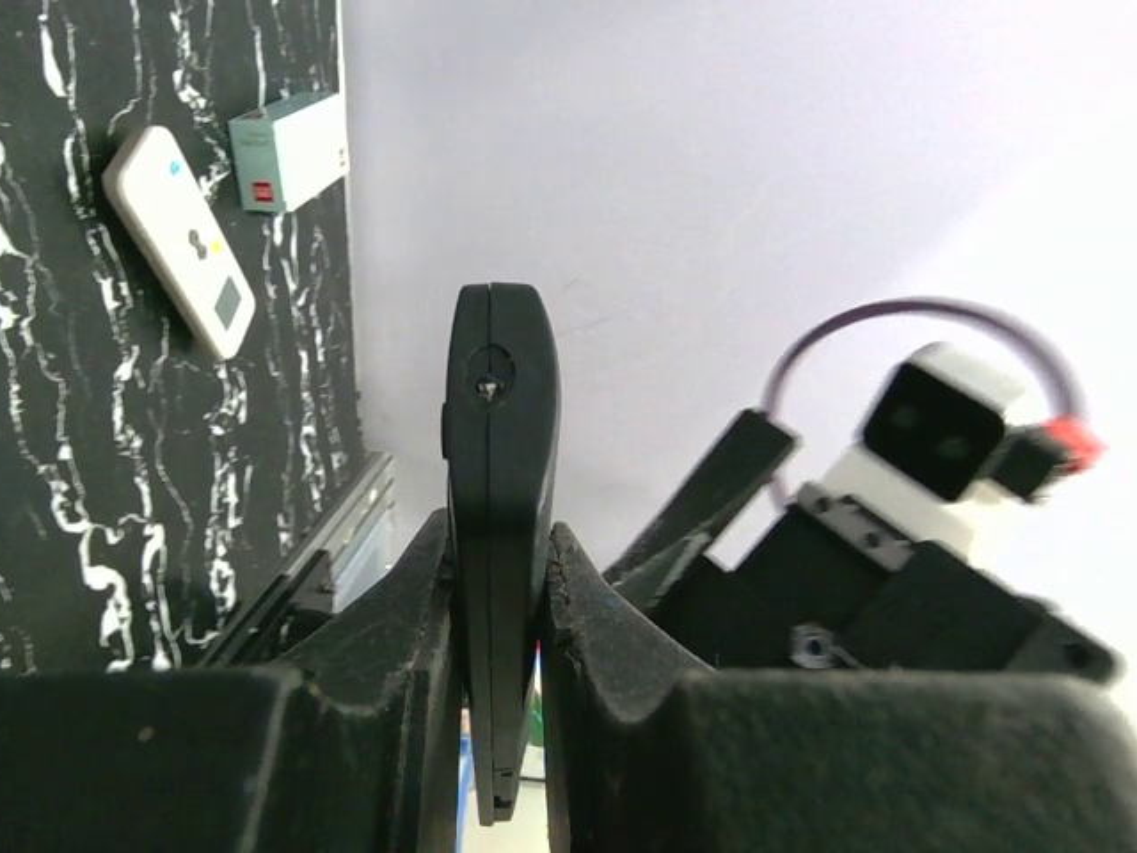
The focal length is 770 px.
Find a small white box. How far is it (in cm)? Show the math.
Location: (290, 137)
Edges: (284, 99), (298, 204)
Apparent size = √((298 - 284)² + (204 - 99)²) = 106 px
Actual size ≈ 6.8 cm
Distance = focal length × actual size / apparent size = 770 × 6.8 / 106 = 49.4 cm
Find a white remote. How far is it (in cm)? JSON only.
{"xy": [159, 203], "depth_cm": 37.1}
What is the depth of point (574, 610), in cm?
9.5
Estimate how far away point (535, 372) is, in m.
0.092
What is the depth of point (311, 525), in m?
0.657
